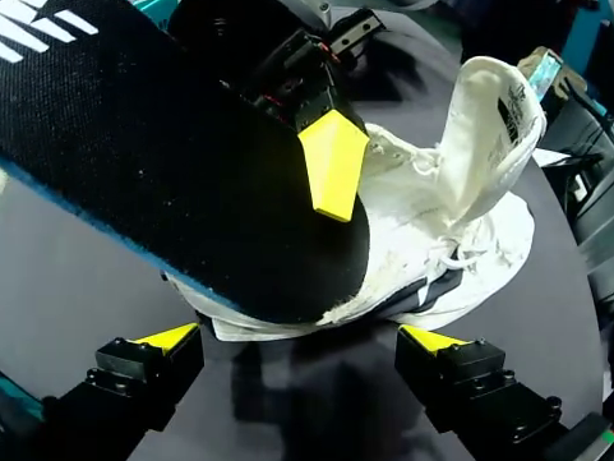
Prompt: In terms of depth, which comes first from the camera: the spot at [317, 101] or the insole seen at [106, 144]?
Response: Should be the insole seen at [106, 144].

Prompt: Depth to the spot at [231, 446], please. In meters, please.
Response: Estimated at 0.145 meters.

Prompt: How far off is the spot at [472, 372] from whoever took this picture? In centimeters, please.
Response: That's 6.5 centimeters.

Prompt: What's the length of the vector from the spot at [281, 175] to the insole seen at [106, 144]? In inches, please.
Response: Looks like 2.3 inches.

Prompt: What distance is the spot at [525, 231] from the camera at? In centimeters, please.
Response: Looks like 17.0 centimeters.

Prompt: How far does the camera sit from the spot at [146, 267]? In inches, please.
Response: That's 8.4 inches.

